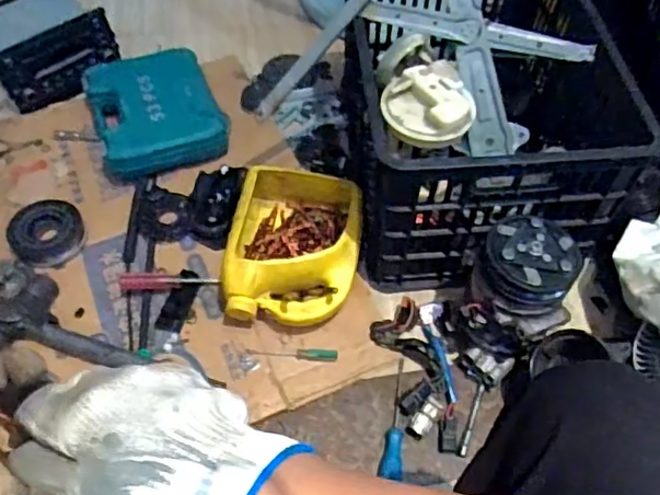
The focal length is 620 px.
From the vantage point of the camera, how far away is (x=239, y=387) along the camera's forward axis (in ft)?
2.696

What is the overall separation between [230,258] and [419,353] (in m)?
0.286

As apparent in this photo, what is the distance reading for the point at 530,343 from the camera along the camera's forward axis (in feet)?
2.500

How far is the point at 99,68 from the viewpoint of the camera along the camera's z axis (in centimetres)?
114.3

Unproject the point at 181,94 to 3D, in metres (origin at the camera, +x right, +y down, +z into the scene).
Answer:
(-0.256, -0.264, 1.082)

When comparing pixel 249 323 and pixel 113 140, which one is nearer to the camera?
pixel 249 323

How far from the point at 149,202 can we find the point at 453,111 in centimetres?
50.8

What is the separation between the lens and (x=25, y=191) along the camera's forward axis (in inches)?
41.25

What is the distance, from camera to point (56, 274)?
935mm

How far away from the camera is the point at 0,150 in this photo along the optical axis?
109.5cm

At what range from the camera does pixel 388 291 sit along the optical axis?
0.903 m

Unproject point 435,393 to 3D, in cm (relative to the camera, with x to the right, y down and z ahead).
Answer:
(14.0, 19.4, 81.4)

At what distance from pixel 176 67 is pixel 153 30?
271mm

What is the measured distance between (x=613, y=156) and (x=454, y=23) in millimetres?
285

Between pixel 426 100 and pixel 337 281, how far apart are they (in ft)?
0.873

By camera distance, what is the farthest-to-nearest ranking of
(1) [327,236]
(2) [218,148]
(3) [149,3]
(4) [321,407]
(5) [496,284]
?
(3) [149,3], (2) [218,148], (1) [327,236], (4) [321,407], (5) [496,284]

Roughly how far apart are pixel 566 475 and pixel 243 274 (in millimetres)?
552

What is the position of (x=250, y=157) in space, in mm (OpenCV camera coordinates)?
(-136, -154, 1064)

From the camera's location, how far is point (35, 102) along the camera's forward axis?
1133mm

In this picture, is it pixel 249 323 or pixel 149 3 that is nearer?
pixel 249 323

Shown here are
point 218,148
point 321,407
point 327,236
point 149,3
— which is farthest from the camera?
point 149,3

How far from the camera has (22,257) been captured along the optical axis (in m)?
0.934

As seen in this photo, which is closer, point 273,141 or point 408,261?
point 408,261
